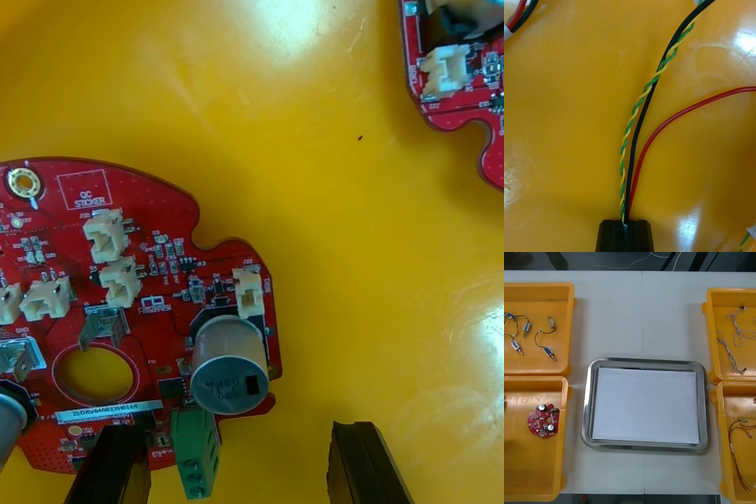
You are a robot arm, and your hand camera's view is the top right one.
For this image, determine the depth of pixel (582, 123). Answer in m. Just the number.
0.087

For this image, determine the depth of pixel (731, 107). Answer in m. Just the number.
0.087

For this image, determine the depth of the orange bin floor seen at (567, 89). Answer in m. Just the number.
0.083

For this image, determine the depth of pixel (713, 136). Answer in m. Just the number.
0.090

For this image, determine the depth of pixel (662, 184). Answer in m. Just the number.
0.095

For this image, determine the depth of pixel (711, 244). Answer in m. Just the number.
0.104

